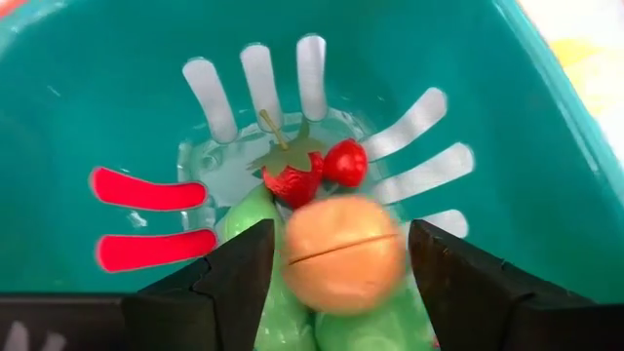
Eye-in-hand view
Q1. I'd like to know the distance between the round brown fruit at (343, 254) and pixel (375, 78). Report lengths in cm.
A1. 10.0

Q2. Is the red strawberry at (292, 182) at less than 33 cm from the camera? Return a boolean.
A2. True

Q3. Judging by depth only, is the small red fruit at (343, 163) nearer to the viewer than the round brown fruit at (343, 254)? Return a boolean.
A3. False

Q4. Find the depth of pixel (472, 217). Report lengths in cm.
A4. 13.9

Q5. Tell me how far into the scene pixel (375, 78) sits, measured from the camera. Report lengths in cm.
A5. 16.4

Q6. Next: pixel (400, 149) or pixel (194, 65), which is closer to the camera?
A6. pixel (194, 65)

